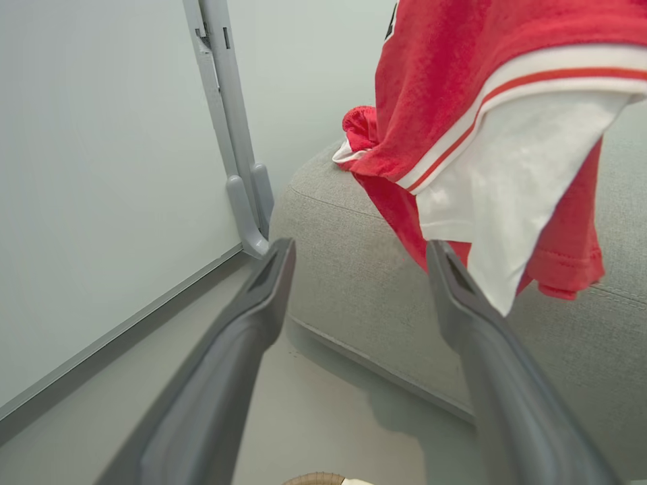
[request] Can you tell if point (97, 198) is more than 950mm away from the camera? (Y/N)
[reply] N
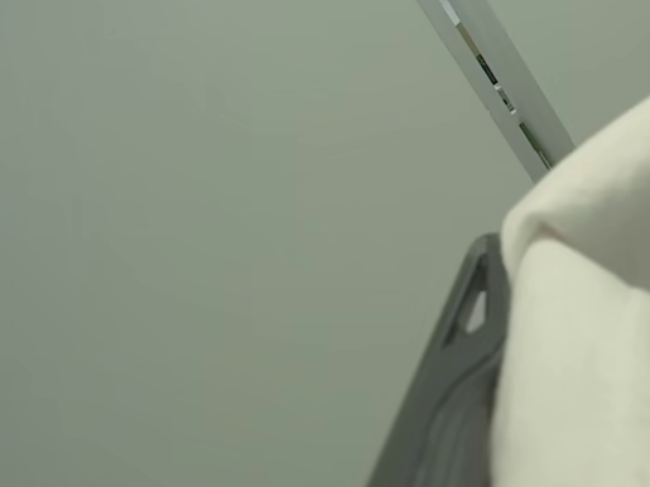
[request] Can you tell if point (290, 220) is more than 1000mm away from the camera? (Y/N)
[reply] N
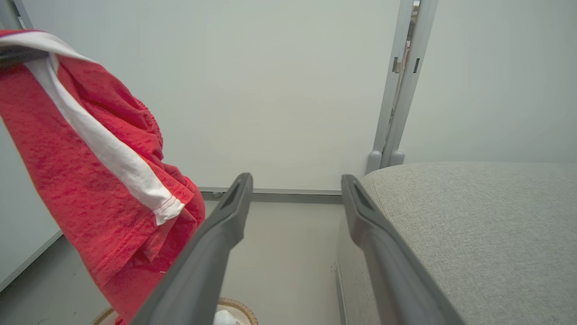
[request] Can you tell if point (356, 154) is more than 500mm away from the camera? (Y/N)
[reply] Y
